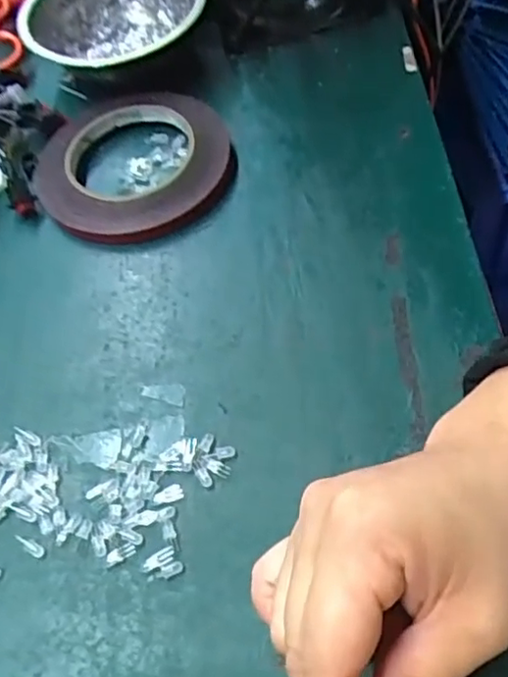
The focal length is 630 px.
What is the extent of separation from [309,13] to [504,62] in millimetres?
397

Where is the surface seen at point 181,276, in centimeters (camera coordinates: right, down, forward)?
(-4.1, -3.5, 37.0)

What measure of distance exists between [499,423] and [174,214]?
240 millimetres

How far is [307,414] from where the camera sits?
1.015 feet

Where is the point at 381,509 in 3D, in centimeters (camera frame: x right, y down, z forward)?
(3.5, 4.7, 16.9)

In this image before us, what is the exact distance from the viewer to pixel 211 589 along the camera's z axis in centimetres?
27.0

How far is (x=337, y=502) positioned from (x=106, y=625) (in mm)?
149

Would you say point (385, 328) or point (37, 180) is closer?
point (385, 328)

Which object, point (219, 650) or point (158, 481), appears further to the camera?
point (158, 481)

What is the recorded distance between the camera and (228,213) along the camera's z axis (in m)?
0.39

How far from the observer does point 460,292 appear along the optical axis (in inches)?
13.15

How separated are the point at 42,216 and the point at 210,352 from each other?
15.6 centimetres

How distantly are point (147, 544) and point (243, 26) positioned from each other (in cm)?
37.4

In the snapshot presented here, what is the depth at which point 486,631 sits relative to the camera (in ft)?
0.55

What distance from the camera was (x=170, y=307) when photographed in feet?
1.17

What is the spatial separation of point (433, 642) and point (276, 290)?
0.22 metres

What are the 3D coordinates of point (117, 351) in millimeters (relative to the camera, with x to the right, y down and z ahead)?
(-73, 8, 348)

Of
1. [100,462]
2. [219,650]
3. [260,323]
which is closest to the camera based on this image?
[219,650]

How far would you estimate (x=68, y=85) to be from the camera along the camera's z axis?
483mm

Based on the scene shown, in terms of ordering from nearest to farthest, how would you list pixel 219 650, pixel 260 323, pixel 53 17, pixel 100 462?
pixel 219 650 → pixel 100 462 → pixel 260 323 → pixel 53 17

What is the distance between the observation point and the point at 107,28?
1.691 ft

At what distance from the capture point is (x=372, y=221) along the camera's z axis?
0.37m

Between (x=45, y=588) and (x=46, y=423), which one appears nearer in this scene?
(x=45, y=588)
